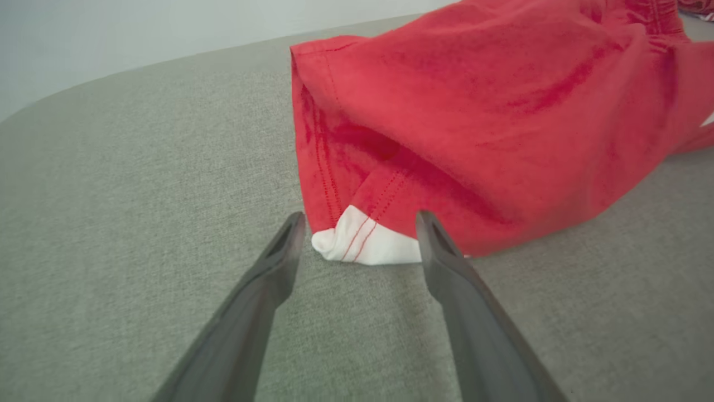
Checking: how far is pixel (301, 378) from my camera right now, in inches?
Around 4.4 in

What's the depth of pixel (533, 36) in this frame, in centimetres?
Around 14.1 cm

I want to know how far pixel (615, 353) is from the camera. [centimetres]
Around 11.1 cm

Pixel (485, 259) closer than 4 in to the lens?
No

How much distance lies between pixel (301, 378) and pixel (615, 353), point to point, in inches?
Around 5.3 in

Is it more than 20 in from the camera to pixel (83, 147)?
No

